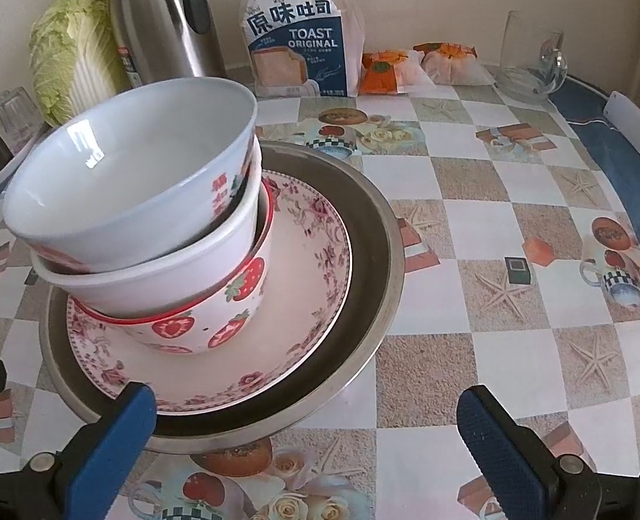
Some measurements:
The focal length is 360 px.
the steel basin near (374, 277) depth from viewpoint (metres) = 0.191
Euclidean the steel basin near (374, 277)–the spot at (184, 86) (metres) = 0.141
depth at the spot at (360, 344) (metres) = 0.161
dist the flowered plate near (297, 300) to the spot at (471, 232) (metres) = 0.159
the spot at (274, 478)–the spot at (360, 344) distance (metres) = 0.100
